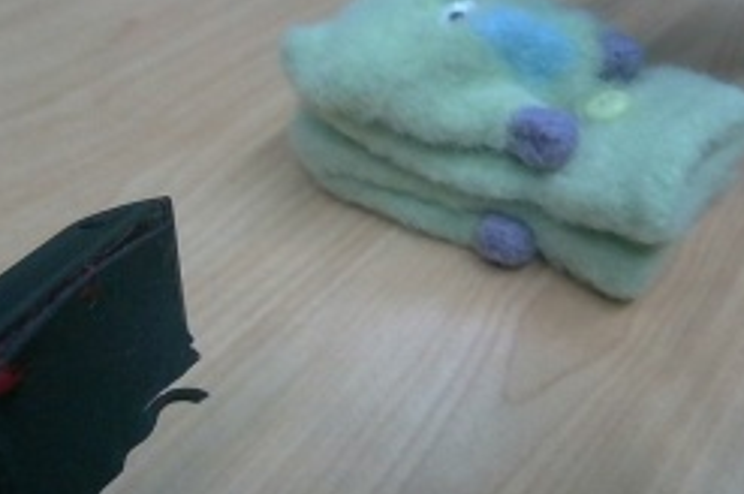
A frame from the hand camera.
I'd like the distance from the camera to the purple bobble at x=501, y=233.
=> 163 mm
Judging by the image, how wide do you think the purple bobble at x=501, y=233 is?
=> 15 mm
